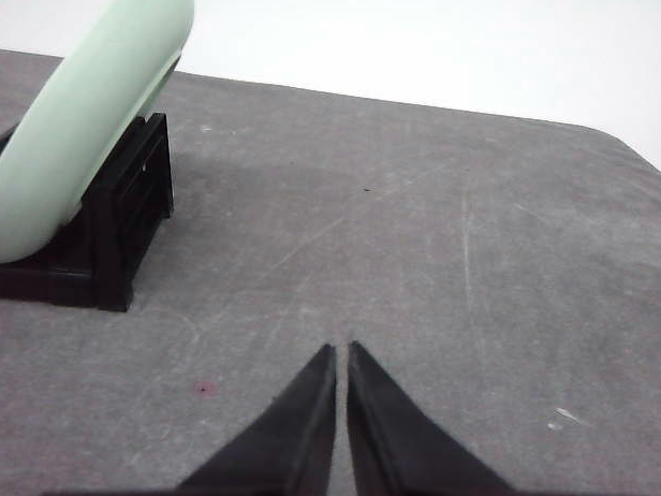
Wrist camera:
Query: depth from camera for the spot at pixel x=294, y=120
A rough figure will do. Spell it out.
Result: fifty-eight centimetres
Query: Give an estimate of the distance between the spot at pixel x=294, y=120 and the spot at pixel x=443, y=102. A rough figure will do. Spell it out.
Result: twenty-four centimetres
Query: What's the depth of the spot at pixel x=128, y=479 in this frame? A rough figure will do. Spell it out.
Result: twenty-one centimetres
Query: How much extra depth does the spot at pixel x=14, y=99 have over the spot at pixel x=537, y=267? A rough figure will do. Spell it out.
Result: fourteen centimetres
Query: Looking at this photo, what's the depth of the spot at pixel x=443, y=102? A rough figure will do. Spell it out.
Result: sixty-nine centimetres
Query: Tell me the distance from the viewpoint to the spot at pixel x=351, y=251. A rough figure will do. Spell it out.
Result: thirty-seven centimetres
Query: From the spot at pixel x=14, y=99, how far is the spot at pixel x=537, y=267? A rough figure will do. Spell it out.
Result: fifty-five centimetres
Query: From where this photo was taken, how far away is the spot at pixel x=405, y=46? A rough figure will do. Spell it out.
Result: sixty-five centimetres
